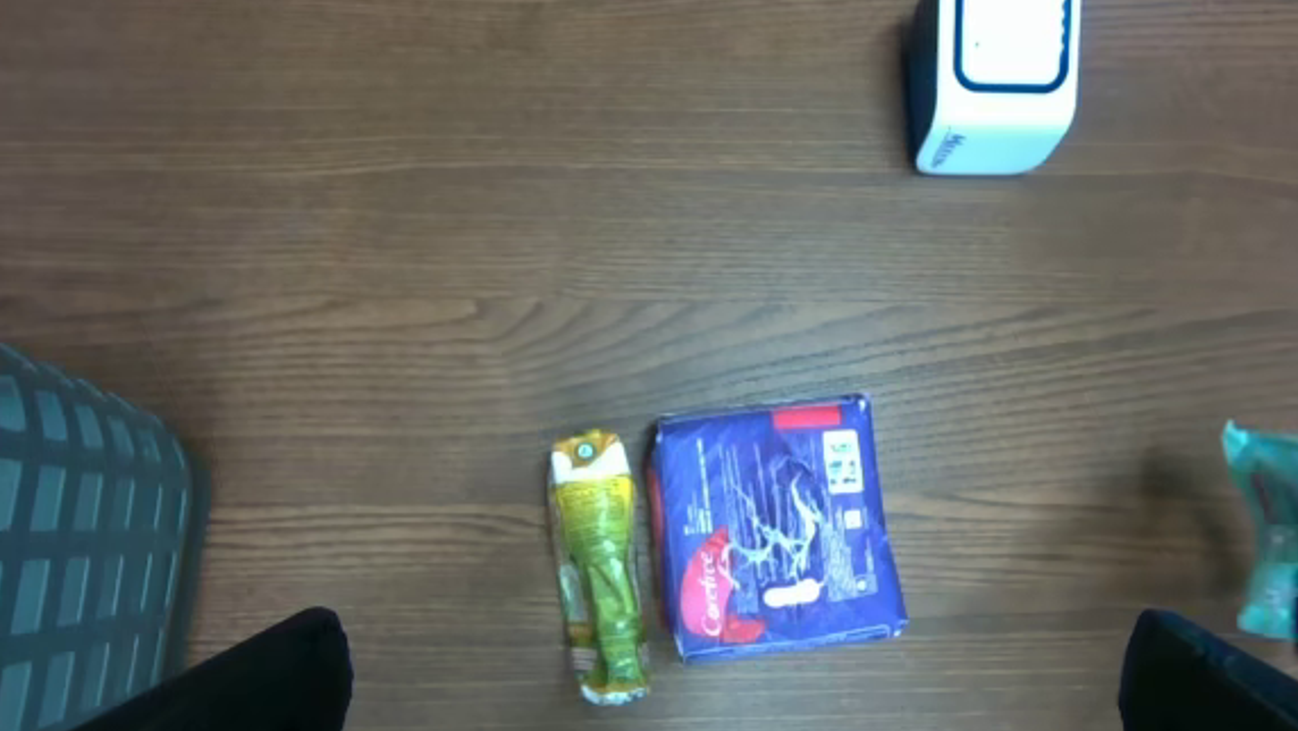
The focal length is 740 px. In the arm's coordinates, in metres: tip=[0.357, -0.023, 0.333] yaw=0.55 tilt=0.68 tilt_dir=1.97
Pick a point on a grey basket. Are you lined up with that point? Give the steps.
Grey basket: pixel (100, 500)
Where the gripper would land, going straight down: (650, 574)
Error right in the picture: about -0.239 m
Error up in the picture: about 0.031 m
Picture right, in the arm's axes = (cos(yaw), sin(yaw)) = (cos(0.55), sin(0.55)) = (0.853, 0.523)
Picture up, in the arm's axes = (-sin(yaw), cos(yaw)) = (-0.523, 0.853)
Move = error right * picture right + error up * picture up = -0.239 * (0.853, 0.523) + 0.031 * (-0.523, 0.853) = (-0.220, -0.099) m
New position = tip + move = (0.357, -0.023) + (-0.220, -0.099) = (0.137, -0.122) m
Length of the move = sqrt((-0.220)^2 + (-0.099)^2) = 0.241 m
Lined up (within 0.02 m)? 0.241 >= 0.02, so no
